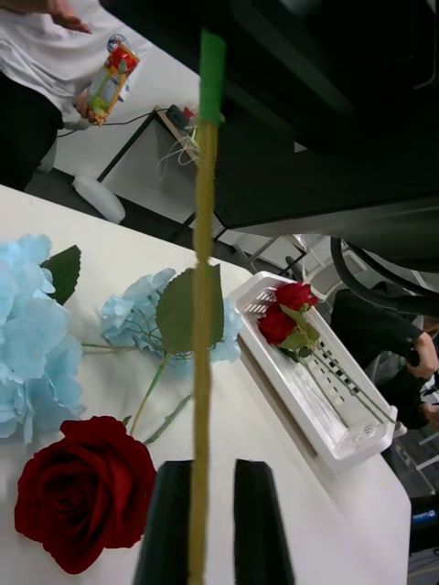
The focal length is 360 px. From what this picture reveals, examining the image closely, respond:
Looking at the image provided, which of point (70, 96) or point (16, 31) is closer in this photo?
point (16, 31)

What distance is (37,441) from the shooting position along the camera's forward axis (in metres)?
0.279

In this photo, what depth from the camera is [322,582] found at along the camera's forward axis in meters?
0.415

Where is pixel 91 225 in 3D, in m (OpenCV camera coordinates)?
(-0.199, -0.108, 0.570)

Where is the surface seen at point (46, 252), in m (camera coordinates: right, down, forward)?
(-0.145, -0.034, 0.302)

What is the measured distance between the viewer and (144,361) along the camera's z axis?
44.1cm

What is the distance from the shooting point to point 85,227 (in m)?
0.551

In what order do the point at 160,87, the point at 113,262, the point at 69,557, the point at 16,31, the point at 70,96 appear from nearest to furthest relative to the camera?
1. the point at 69,557
2. the point at 113,262
3. the point at 16,31
4. the point at 70,96
5. the point at 160,87

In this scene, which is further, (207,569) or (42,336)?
(207,569)

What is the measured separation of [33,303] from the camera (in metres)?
0.254

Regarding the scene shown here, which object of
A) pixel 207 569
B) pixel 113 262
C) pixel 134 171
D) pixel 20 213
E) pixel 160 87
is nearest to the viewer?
pixel 207 569

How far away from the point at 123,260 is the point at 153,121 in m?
1.959

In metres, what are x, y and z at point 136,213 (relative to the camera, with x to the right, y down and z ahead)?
(-0.602, -0.594, 2.682)

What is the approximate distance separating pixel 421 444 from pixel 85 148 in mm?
4741

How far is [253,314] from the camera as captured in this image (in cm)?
79.7

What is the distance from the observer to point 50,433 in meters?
0.291

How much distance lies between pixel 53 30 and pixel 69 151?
1.074 m

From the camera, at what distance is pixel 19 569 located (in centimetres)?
21.9

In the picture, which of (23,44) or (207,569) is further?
(23,44)

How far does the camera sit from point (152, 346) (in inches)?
17.58

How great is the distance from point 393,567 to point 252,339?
1.384 ft

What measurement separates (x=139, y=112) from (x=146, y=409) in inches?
84.43

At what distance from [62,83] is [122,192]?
4.431 ft
